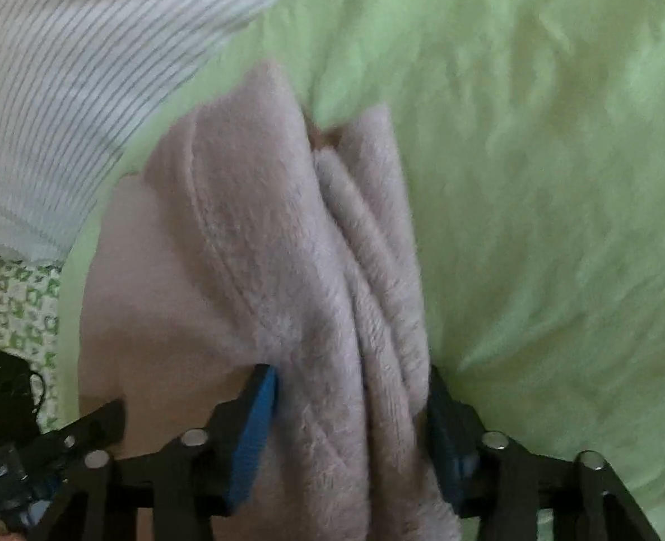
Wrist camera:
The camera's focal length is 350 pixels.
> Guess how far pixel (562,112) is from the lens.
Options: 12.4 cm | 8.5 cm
8.5 cm
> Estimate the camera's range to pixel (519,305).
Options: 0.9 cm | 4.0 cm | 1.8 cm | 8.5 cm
8.5 cm
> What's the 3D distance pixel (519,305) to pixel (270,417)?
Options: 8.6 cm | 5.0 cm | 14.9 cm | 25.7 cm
8.6 cm
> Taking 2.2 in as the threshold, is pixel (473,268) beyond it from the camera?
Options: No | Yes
Yes
